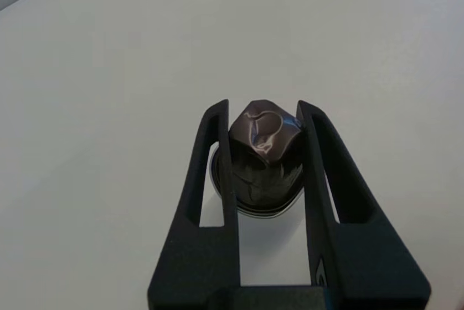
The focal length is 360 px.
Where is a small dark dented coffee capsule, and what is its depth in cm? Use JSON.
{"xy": [264, 131], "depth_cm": 10.8}
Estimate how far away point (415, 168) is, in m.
0.161
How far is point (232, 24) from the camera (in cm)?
22.9
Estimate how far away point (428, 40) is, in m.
0.211
